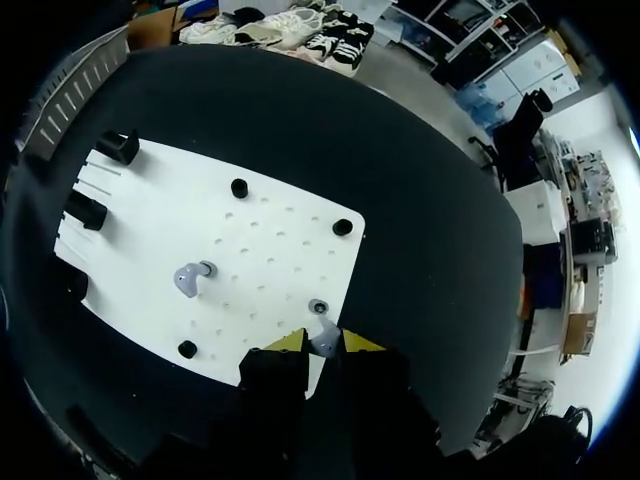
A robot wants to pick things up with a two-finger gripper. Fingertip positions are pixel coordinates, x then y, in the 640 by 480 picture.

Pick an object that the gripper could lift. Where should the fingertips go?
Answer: [[288, 316], [344, 295]]

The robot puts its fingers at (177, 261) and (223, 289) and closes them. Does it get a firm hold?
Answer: Yes

